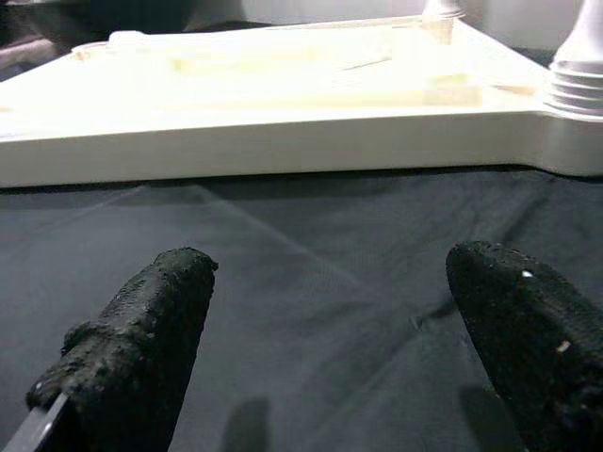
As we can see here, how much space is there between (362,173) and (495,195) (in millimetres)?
65

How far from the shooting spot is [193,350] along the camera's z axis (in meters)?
0.085

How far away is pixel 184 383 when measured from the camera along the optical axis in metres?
0.079

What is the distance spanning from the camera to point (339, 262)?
0.153 m

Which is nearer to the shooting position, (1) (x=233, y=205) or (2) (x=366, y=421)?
(2) (x=366, y=421)

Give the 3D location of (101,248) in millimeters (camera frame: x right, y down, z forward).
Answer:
(-96, 11, 176)

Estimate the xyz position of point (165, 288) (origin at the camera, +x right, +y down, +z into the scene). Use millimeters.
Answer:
(-28, 12, 74)

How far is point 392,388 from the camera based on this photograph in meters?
0.109

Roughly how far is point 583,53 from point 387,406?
18.8 cm

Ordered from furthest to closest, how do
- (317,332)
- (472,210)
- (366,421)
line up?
(472,210)
(317,332)
(366,421)

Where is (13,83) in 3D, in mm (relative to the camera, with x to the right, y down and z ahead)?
(-262, -126, 334)

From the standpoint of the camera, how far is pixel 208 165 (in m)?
0.205

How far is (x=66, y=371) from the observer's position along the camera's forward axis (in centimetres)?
5.4

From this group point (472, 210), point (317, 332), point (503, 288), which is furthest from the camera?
point (472, 210)

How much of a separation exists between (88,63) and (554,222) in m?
0.456

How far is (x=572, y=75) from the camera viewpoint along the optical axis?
0.183 metres

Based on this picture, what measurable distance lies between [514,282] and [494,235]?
0.298ft

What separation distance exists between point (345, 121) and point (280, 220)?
5.8cm

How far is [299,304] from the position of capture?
0.453ft

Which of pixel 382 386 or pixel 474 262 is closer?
pixel 474 262

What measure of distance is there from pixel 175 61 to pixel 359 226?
30.8cm

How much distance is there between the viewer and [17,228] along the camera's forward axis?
0.640ft
